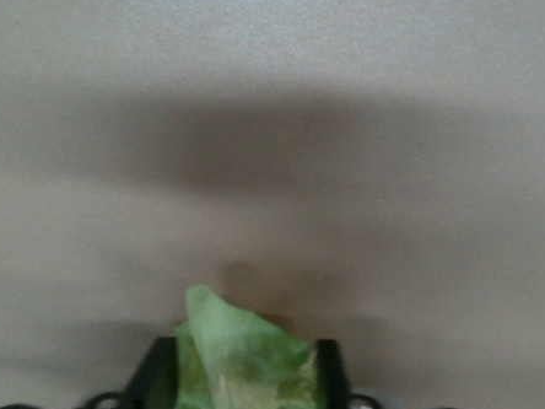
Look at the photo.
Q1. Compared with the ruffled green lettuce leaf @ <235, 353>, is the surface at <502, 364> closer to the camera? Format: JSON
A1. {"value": false}

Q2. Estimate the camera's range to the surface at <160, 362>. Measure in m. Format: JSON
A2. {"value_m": 0.142}

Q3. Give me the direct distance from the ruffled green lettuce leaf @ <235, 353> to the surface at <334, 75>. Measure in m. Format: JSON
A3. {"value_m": 0.090}

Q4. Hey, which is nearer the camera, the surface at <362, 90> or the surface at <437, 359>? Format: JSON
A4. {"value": "surface at <362, 90>"}

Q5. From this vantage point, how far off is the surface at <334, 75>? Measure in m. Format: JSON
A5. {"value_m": 0.145}

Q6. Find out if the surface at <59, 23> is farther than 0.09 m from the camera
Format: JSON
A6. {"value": true}

